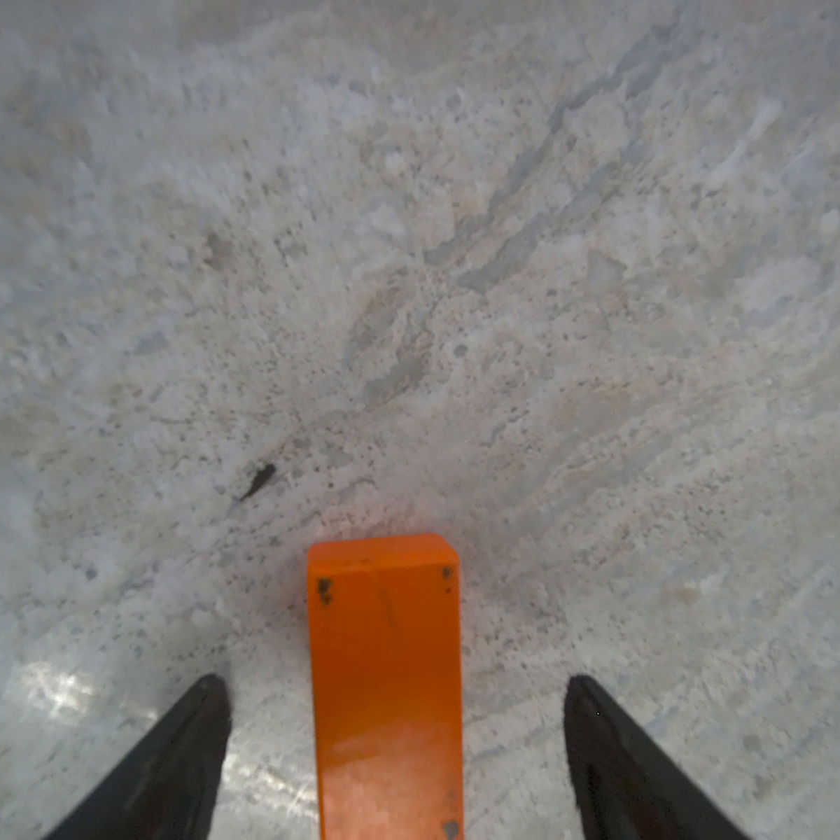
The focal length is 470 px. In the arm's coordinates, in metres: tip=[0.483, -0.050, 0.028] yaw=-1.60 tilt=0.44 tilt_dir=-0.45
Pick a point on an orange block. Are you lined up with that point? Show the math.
Orange block: pixel (385, 684)
Going straight down, the gripper lands at: (399, 693)
Error right in the picture ≈ -0.004 m
Error up in the picture ≈ 0.006 m
Picture right, in the arm's axes = (cos(yaw), sin(yaw)) = (cos(-1.60), sin(-1.60)) = (-0.029, -1.000)
Picture up, in the arm's axes = (-sin(yaw), cos(yaw)) = (1.000, -0.029)
Move = error right × picture right + error up × picture up = -0.004 × (-0.029, -1.000) + 0.006 × (1.000, -0.029) = (0.006, 0.004) m
Target = tip + move = (0.483, -0.050) + (0.006, 0.004) = (0.489, -0.046) m
Length of the move = √(0.006² + 0.004²) = 0.007 m
Lined up (within 0.02 m)? 0.007 < 0.02, so yes
